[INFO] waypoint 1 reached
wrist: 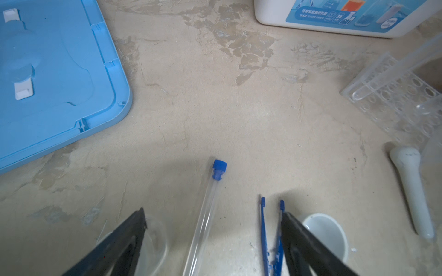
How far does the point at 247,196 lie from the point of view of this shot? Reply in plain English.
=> About 18.1 cm.
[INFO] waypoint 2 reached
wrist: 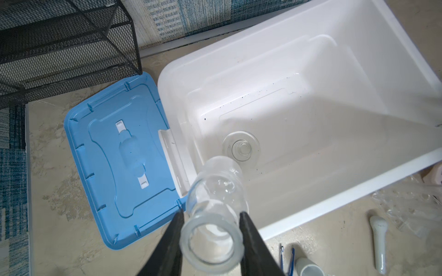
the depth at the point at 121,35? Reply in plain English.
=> The point at 121,35 sits about 33.4 cm away.
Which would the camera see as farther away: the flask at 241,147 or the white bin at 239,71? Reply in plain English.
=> The flask is more distant.
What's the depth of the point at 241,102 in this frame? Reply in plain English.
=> Depth: 37.7 cm.
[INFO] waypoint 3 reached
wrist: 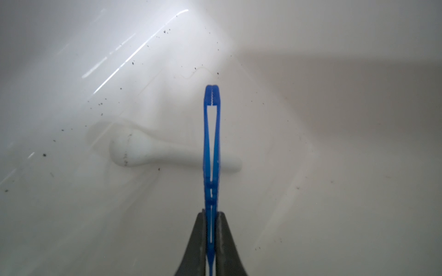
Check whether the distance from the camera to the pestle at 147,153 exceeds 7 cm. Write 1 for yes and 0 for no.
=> 1
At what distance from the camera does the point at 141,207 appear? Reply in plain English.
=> Around 12.1 cm.
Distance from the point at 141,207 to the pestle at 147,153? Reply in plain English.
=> ~4.0 cm
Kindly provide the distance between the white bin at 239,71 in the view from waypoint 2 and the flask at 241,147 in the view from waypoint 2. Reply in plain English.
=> Roughly 15.7 cm.
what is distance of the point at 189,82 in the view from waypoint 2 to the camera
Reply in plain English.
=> Somewhere near 24.8 cm.
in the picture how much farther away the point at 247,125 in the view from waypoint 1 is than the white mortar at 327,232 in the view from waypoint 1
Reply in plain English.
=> About 6.0 cm further away.
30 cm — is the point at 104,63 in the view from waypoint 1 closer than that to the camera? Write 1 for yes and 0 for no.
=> 1
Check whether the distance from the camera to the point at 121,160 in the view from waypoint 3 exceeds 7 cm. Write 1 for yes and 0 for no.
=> 1
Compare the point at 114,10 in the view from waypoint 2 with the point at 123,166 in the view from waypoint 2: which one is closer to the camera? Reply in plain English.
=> That's the point at 114,10 in the view from waypoint 2.
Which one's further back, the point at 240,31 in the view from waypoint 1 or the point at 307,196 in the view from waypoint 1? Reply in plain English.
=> The point at 240,31 in the view from waypoint 1 is the more distant one.
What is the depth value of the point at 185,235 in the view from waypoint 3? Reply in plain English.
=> It's 12.9 cm away.
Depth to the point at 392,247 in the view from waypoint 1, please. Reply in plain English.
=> The camera is 17.4 cm from the point at 392,247 in the view from waypoint 1.
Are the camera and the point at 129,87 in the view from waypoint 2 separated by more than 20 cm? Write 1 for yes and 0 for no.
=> 1
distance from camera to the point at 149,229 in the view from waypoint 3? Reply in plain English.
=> Roughly 12.2 cm from the viewpoint.
